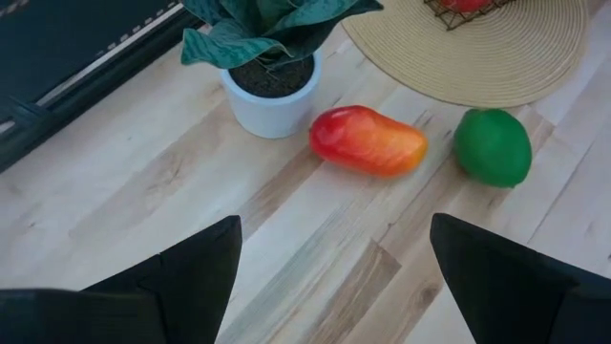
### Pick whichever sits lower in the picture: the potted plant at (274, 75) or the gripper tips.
The gripper tips are lower in the picture.

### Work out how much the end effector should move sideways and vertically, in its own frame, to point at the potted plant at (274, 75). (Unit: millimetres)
Go 42 millimetres left and 45 millimetres up.

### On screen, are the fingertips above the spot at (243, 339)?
Yes.

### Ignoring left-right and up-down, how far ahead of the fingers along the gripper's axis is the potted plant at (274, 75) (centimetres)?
Approx. 20.2 centimetres.

